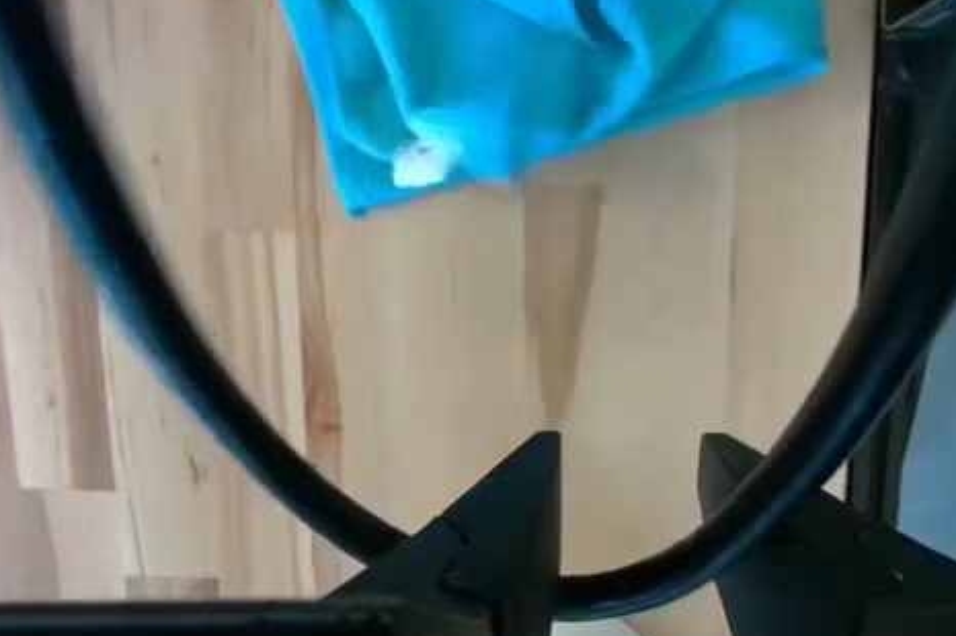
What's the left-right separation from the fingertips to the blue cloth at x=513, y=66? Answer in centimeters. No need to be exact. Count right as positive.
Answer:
-4
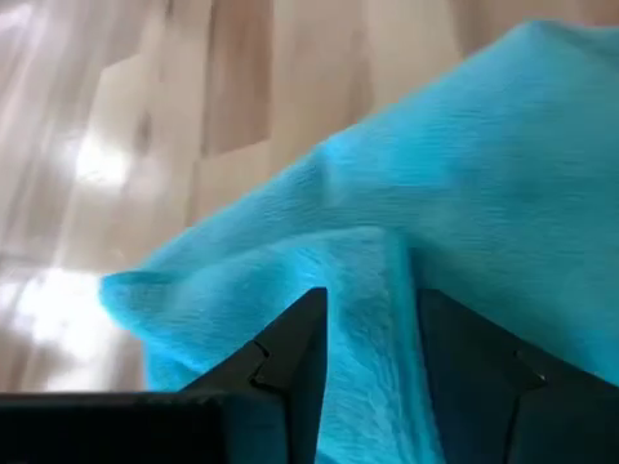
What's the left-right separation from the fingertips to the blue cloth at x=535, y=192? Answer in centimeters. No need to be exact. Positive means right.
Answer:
5
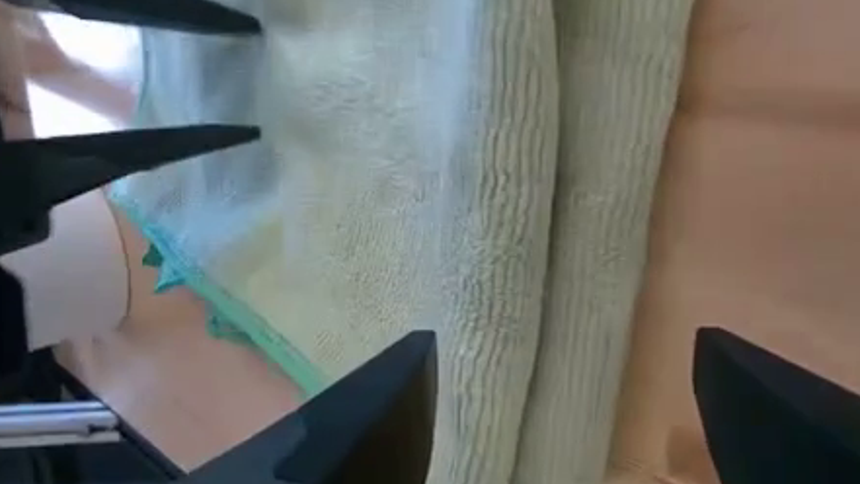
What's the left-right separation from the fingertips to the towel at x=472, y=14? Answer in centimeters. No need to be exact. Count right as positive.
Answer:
-2
